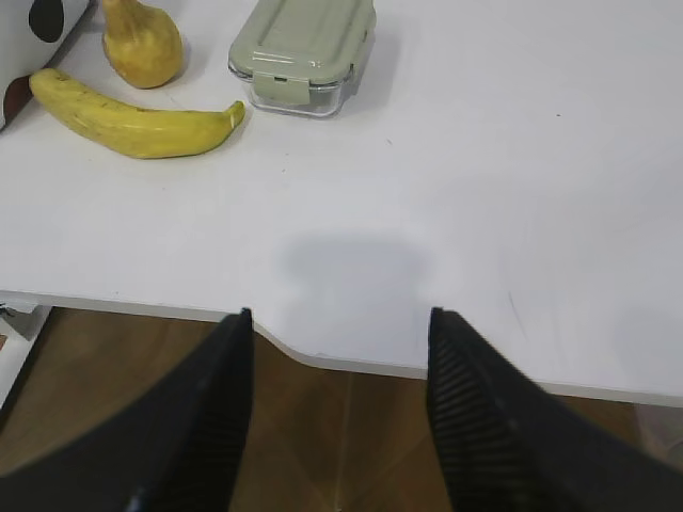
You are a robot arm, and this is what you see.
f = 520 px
- measured depth of the spot at column 348, row 256: 37.7 centimeters
- camera range to the spot at column 90, row 478: 6.2 centimeters
- range to the spot at column 347, row 477: 109.7 centimeters
- farthest of the spot at column 495, row 75 and the spot at column 590, row 371: The spot at column 495, row 75
- distance between the spot at column 348, row 256 and the spot at column 398, row 399: 89.8 centimeters
- camera depth of the spot at column 329, row 484: 108.8 centimeters
- the spot at column 398, row 399 z-depth: 119.2 centimeters
